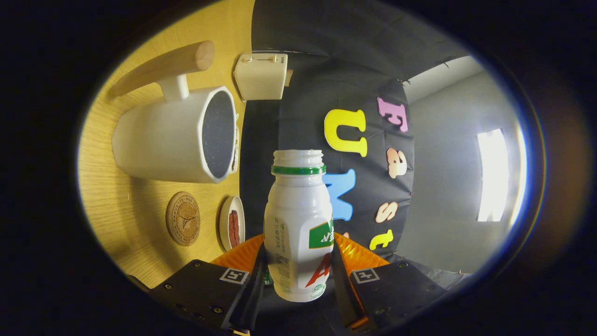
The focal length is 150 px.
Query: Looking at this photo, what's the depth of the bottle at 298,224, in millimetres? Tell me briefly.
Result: The bottle at 298,224 is at a depth of 90 mm.
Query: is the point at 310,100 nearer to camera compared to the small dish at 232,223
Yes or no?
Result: no
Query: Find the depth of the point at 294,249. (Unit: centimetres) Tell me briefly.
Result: Looking through the camera, the point at 294,249 is about 8.9 cm away.
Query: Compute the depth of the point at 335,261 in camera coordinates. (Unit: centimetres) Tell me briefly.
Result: Relative to the camera, the point at 335,261 sits at a depth of 9.4 cm.
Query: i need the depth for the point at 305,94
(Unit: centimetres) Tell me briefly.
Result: From the viewpoint of this photo, the point at 305,94 is 69.1 cm away.
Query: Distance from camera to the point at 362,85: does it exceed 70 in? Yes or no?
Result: no
